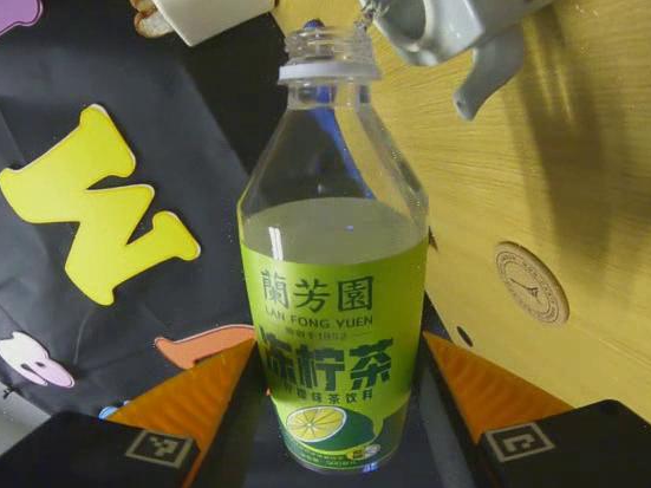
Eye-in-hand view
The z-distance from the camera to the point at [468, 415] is 0.09 metres.
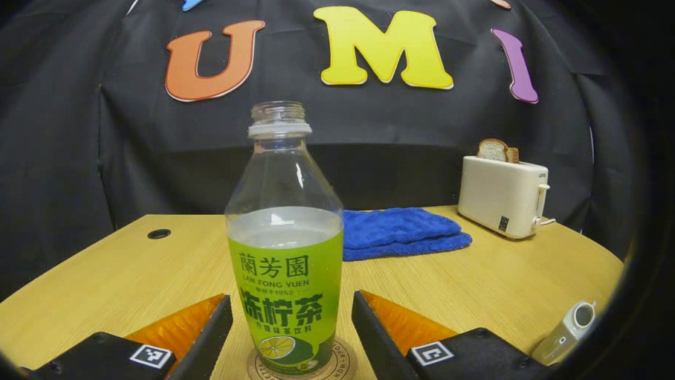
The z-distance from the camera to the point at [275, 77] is 0.53 metres.
